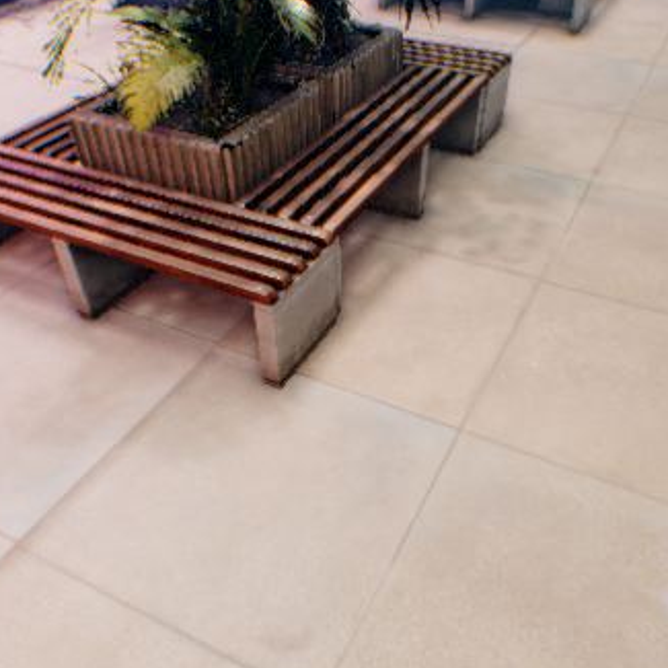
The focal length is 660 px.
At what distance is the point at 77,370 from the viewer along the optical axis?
3.73m

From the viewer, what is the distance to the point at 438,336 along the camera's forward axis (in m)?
3.90

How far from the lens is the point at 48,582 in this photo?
8.82 ft

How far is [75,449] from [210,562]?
39.7 inches

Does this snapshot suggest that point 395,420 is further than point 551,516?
Yes

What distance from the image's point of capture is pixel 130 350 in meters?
3.86

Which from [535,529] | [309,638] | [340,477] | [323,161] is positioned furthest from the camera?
[323,161]

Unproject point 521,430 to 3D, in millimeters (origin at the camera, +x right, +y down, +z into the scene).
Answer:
(955, 503, 3301)

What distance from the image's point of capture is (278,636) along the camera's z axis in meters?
2.48

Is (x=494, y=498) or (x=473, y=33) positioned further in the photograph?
(x=473, y=33)

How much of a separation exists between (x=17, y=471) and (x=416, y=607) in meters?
2.01

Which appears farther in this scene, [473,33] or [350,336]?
[473,33]

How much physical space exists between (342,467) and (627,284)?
238 cm

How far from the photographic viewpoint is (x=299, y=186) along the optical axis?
160 inches

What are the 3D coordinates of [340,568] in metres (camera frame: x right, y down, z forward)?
(0.03, 1.00, 2.71)

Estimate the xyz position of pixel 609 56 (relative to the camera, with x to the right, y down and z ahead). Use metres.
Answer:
(3.11, -3.08, 7.69)

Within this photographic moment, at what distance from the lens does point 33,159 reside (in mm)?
4402

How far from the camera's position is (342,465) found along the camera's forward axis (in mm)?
3147

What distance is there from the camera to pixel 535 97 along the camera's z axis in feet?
22.2

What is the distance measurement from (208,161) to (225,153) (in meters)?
0.12

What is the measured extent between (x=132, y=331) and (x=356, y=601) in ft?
7.22

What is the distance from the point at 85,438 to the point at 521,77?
6021 millimetres

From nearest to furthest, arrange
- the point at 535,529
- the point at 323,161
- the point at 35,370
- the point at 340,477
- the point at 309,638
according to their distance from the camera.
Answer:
the point at 309,638
the point at 535,529
the point at 340,477
the point at 35,370
the point at 323,161
